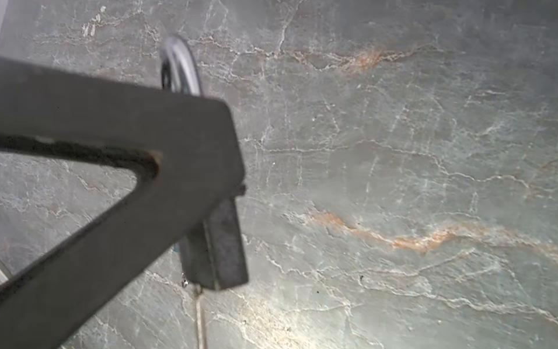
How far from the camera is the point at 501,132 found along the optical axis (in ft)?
0.808

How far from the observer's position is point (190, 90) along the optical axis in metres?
0.080

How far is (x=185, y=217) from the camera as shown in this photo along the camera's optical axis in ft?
0.217

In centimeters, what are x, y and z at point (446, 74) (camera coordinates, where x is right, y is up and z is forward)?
(9.5, 5.3, 25.8)

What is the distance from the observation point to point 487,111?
0.249 metres

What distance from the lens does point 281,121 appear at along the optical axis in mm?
294

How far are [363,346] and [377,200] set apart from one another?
0.294 ft

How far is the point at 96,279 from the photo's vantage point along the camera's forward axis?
2.27 inches

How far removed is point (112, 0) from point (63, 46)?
0.249 feet

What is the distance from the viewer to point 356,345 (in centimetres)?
26.5

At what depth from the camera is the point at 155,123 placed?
6.4 cm

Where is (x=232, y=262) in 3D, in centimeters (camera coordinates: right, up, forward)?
(-0.9, -1.7, 7.7)

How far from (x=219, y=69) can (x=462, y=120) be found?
6.75 inches

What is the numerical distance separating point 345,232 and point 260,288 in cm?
7.4

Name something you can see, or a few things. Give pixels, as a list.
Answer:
- key (203,348)

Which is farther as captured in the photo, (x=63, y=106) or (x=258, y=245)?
(x=258, y=245)

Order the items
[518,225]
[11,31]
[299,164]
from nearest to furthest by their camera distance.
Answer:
[518,225] < [299,164] < [11,31]

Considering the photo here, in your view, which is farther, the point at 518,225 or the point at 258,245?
the point at 258,245
